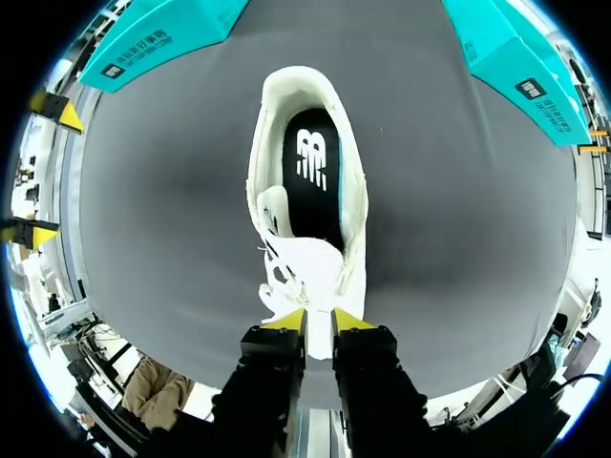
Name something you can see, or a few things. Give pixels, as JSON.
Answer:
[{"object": "black insole", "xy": [310, 180]}, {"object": "tongue", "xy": [308, 264]}]

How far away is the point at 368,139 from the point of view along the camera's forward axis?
0.21m

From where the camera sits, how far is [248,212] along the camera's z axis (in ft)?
0.74

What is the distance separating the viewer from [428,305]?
247mm

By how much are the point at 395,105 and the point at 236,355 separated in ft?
1.43

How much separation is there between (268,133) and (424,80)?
0.763 feet

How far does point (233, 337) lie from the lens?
261 mm

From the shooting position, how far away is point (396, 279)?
239 mm

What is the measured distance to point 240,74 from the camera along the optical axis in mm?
191

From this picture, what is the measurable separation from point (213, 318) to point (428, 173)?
0.36m

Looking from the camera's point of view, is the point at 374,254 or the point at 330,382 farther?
the point at 330,382

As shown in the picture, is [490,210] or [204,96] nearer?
[204,96]

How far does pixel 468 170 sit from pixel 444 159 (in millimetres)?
44

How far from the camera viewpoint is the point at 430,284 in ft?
0.79

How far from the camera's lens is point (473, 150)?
0.671ft

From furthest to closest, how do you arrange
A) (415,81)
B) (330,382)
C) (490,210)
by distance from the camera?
(330,382), (490,210), (415,81)

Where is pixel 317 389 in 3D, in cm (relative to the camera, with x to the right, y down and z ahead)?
(-0.6, 27.7, 28.1)

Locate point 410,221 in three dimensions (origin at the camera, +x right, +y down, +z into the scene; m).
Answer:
(0.109, -0.016, 0.226)
